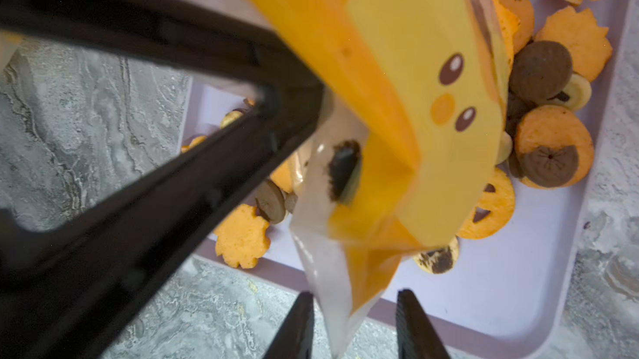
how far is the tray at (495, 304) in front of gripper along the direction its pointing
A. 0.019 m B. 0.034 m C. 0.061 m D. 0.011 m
C. 0.061 m
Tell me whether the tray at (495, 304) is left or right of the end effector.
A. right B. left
A. right
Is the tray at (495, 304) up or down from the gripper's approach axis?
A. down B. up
A. down
